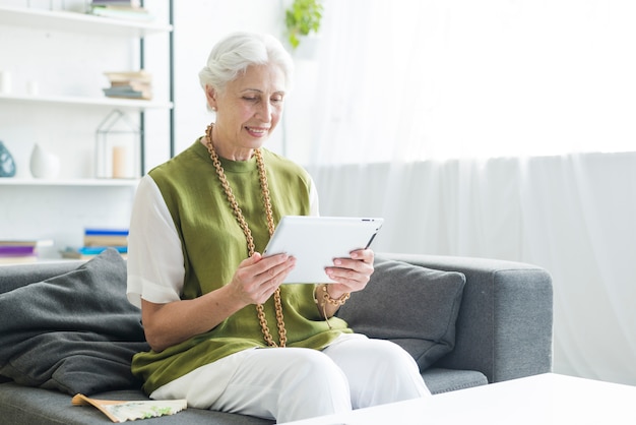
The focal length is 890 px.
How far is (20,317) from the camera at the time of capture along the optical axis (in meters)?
2.13

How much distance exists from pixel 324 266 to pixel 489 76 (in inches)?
81.3

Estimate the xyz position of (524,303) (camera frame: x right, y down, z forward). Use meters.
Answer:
(0.54, 0.24, 2.34)

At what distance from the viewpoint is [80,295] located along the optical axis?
7.38ft

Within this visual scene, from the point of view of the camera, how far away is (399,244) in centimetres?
413

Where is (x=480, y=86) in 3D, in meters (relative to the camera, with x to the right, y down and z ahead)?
(0.69, -0.53, 3.79)

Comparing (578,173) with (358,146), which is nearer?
(578,173)

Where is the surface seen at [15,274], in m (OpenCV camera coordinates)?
(-0.77, 0.16, 2.29)

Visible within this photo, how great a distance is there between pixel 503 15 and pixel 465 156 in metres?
0.60

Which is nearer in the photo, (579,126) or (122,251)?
(579,126)

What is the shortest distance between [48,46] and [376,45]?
154cm

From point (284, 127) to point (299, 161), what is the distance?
0.20 meters

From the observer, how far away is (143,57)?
14.5 feet

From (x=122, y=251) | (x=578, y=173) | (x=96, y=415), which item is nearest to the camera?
(x=96, y=415)

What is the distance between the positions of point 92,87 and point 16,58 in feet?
1.26

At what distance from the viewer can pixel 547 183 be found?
11.5 feet

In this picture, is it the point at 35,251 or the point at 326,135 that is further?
the point at 326,135

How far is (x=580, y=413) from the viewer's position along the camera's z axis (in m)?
1.47

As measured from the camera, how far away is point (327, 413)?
171 centimetres

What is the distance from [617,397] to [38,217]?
124 inches

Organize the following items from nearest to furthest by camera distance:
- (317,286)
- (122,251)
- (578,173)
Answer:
(317,286), (578,173), (122,251)

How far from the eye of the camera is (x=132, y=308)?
235 cm

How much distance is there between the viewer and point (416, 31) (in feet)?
13.3
